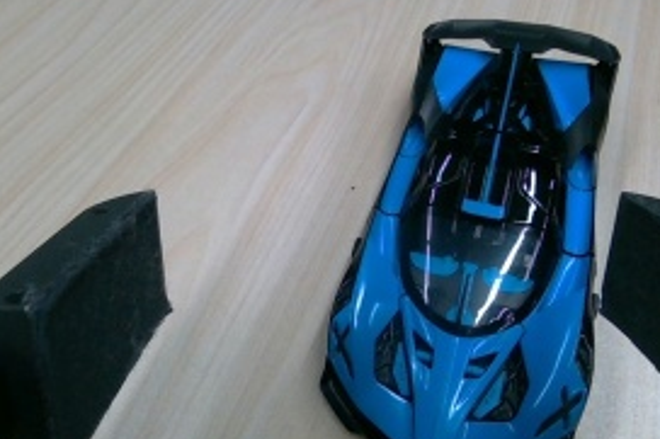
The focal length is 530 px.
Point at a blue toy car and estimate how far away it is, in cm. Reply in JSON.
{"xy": [457, 382], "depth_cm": 13.0}
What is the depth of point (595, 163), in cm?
16.5
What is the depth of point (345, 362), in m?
0.138
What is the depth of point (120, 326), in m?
0.078
